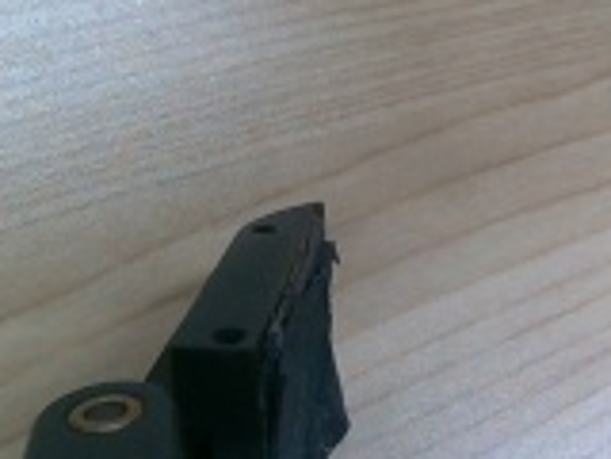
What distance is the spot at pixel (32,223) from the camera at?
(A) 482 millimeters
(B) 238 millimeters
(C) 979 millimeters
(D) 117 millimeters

D

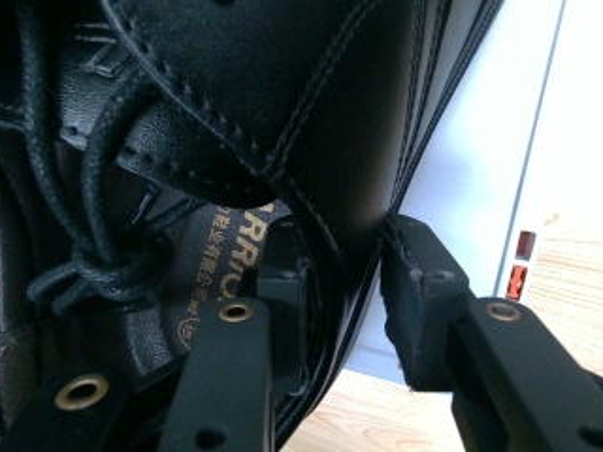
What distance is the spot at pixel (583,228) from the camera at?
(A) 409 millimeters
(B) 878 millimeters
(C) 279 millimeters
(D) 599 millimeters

C

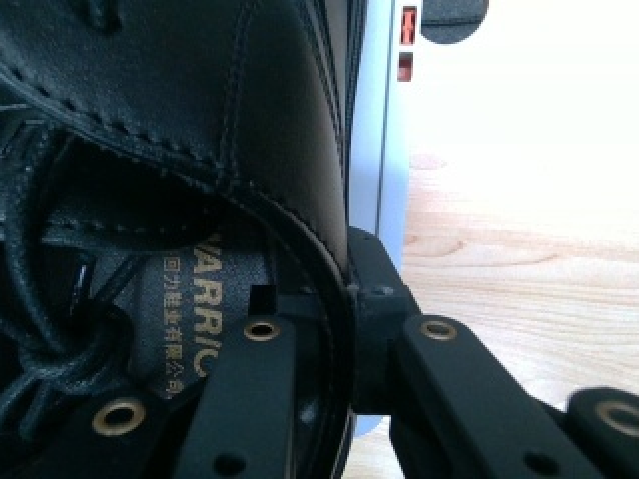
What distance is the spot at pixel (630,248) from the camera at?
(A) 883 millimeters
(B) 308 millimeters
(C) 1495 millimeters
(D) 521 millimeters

B

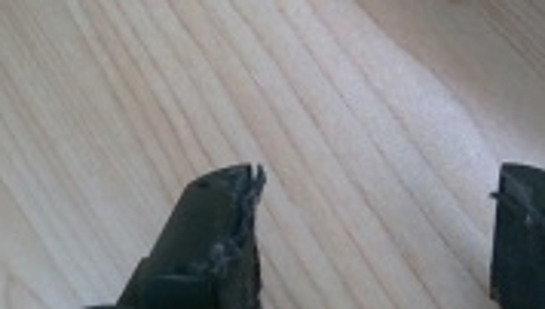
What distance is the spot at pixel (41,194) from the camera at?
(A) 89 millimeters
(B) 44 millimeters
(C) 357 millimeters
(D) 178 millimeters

D

